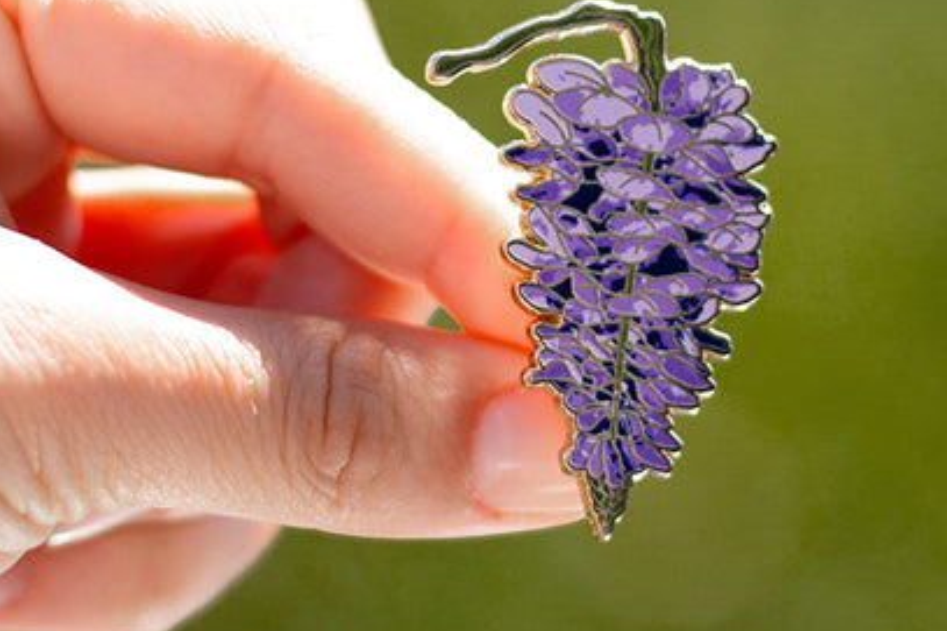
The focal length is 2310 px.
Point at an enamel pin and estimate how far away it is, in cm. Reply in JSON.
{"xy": [624, 236], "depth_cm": 21.7}
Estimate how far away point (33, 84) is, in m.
0.238
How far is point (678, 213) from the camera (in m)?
0.217
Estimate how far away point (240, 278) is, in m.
0.273
